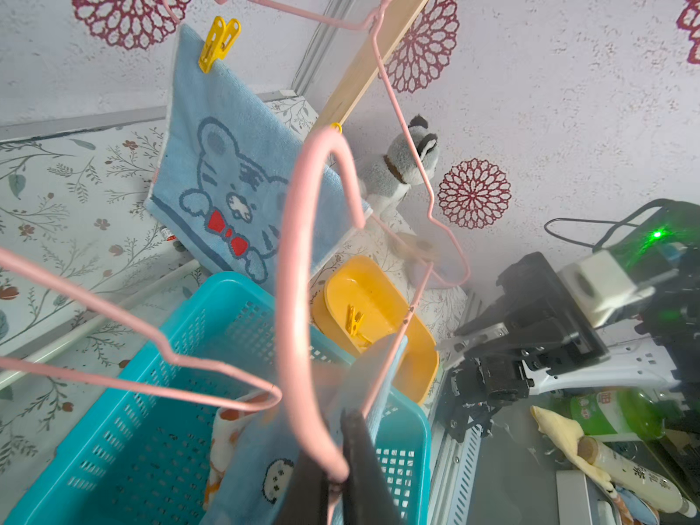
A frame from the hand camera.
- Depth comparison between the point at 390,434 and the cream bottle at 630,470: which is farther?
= cream bottle at 630,470
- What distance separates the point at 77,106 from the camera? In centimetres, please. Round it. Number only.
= 43
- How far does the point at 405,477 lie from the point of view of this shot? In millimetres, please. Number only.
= 387
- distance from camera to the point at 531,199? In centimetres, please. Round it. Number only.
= 69
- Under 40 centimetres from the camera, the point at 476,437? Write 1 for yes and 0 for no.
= 0
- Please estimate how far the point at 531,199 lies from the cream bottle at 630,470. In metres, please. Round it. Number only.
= 0.64
